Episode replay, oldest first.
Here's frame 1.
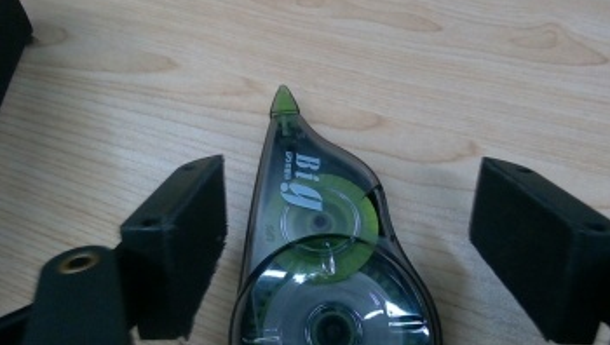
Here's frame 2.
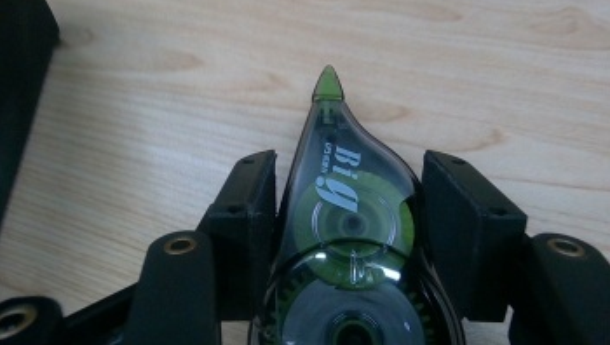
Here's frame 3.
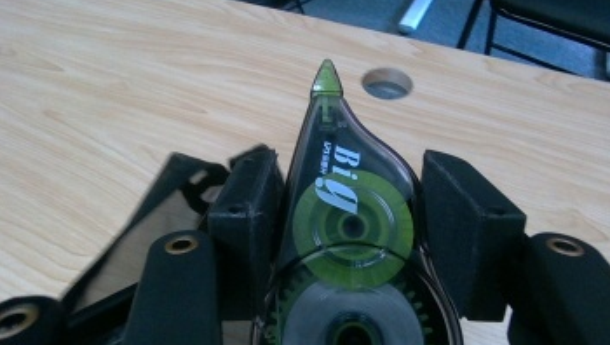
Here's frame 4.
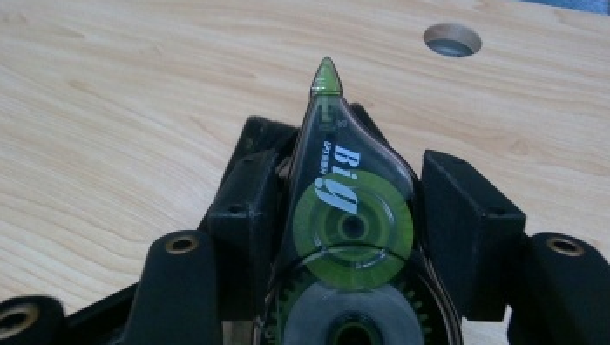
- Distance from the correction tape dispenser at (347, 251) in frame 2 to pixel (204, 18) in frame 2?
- 13.2 cm
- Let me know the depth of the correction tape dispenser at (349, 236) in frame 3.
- 7.8 cm
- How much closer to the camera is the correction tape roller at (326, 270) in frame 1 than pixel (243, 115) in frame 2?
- 4.6 cm
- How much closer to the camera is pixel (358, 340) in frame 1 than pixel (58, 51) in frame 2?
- 7.3 cm
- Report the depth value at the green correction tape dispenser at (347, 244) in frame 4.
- 7.8 cm
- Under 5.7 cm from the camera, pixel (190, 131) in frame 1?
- no
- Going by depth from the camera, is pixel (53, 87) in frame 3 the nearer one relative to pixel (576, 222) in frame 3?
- no
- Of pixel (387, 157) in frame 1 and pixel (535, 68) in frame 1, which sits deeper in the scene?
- pixel (535, 68) in frame 1
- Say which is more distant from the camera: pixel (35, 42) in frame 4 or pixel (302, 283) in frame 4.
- pixel (35, 42) in frame 4
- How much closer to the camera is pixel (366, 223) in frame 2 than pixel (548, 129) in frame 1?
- 5.2 cm
